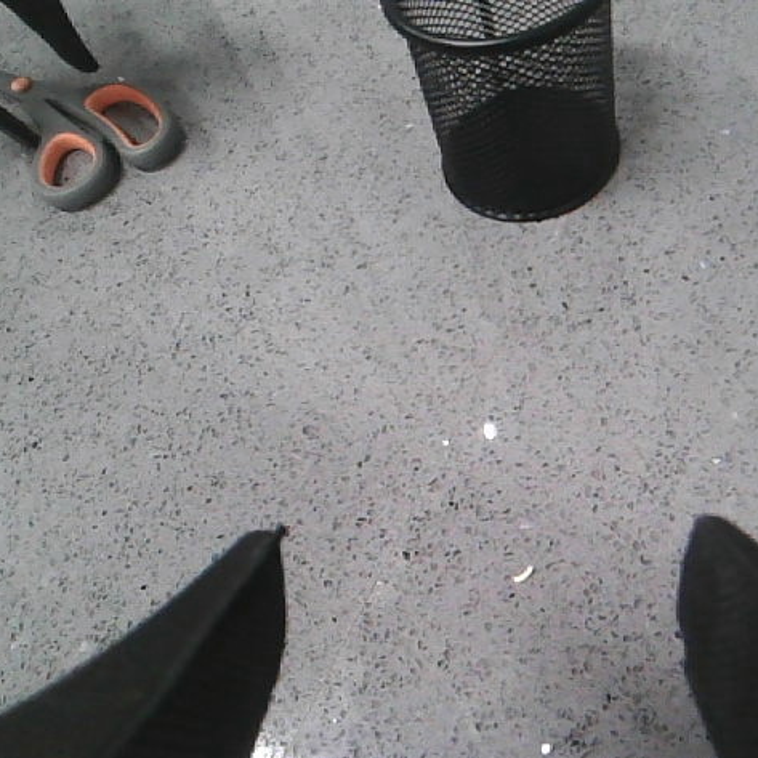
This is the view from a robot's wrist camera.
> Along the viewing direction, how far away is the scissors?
approx. 41.8 cm
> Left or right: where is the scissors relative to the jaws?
left
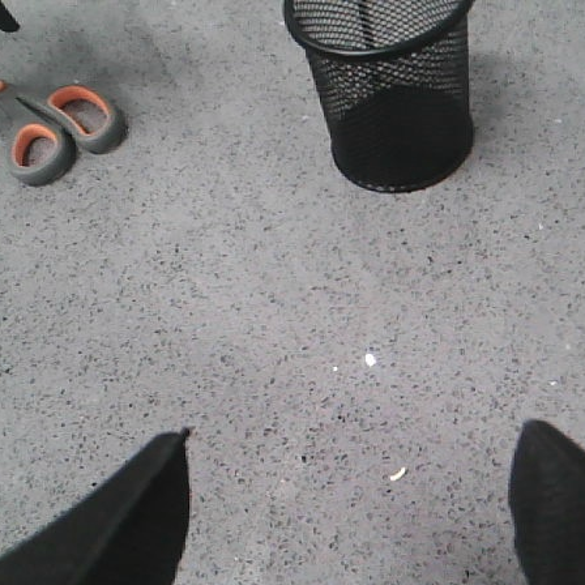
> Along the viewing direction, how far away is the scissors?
approx. 43.5 cm
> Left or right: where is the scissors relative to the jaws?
left
